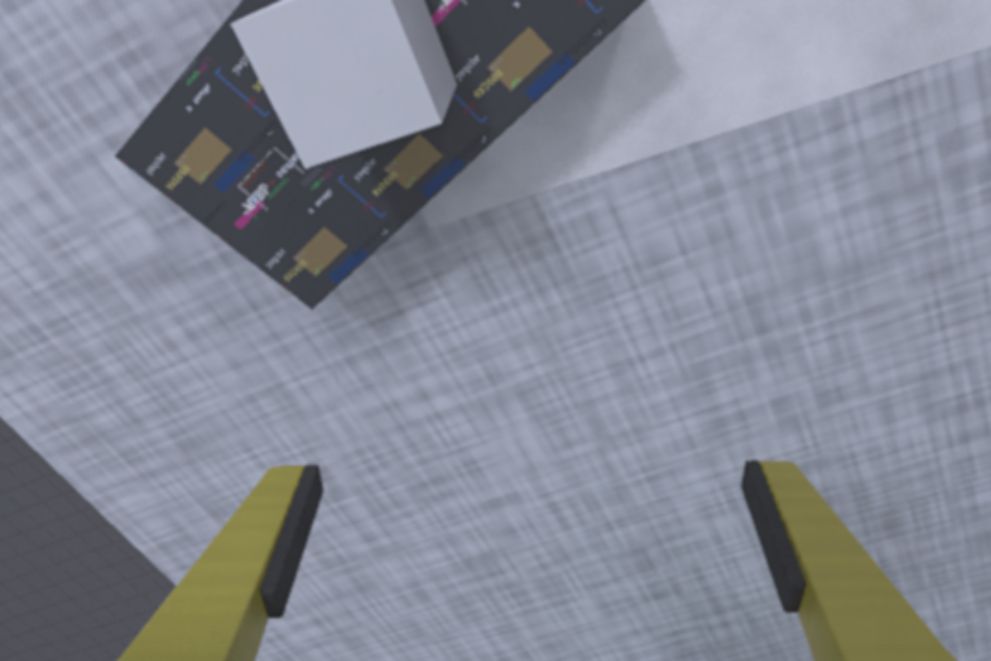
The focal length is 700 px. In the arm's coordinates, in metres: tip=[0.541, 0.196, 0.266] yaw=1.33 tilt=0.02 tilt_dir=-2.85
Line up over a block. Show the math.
Block: at (351, 61)
Where the gripper would land: (535, 119)
Offset right in the picture ≈ -0.051 m
Offset up in the picture ≈ 0.044 m
Picture right, in the arm's axes = (cos(yaw), sin(yaw)) = (cos(1.33), sin(1.33)) = (0.238, 0.971)
Picture up, in the arm's axes = (-sin(yaw), cos(yaw)) = (-0.971, 0.238)
Move = offset right × picture right + offset up × picture up = -0.051 × (0.238, 0.971) + 0.044 × (-0.971, 0.238) = (-0.055, -0.039) m
Target = tip + move = (0.541, 0.196) + (-0.055, -0.039) = (0.486, 0.157) m
Distance to move = √((-0.055)² + (-0.039)²) = 0.067 m
Lined up already (within 0.02 m)? 0.067 ≥ 0.02, so no
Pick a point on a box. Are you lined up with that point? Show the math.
Box: at (488, 10)
Where the gripper would land: (535, 119)
Offset right in the picture ≈ -0.016 m
Offset up in the picture ≈ 0.051 m
Picture right, in the arm's axes = (cos(yaw), sin(yaw)) = (cos(1.33), sin(1.33)) = (0.238, 0.971)
Picture up, in the arm's axes = (-sin(yaw), cos(yaw)) = (-0.971, 0.238)
Move = offset right × picture right + offset up × picture up = -0.016 × (0.238, 0.971) + 0.051 × (-0.971, 0.238) = (-0.053, -0.003) m
Target = tip + move = (0.541, 0.196) + (-0.053, -0.003) = (0.488, 0.193) m
Distance to move = √((-0.053)² + (-0.003)²) = 0.053 m
Lined up (within 0.02 m)? 0.053 ≥ 0.02, so no
